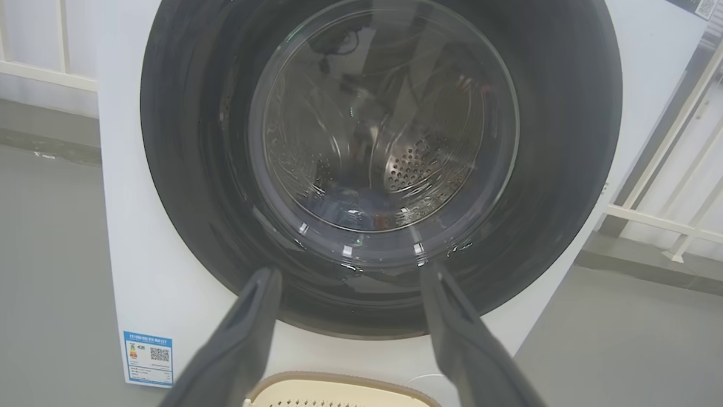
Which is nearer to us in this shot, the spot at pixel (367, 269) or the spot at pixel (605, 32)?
the spot at pixel (605, 32)

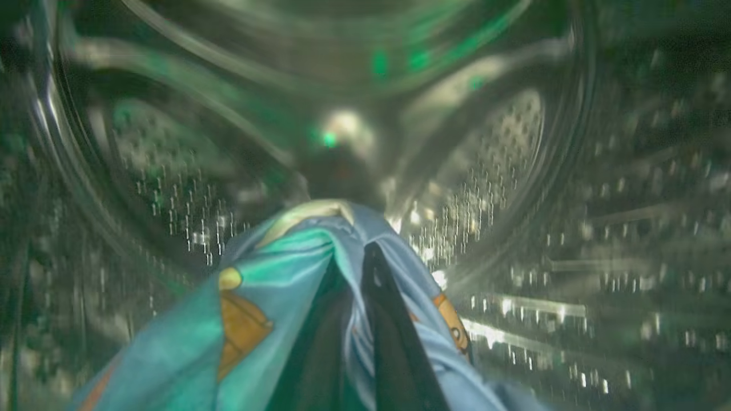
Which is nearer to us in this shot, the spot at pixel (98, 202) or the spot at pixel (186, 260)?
the spot at pixel (98, 202)

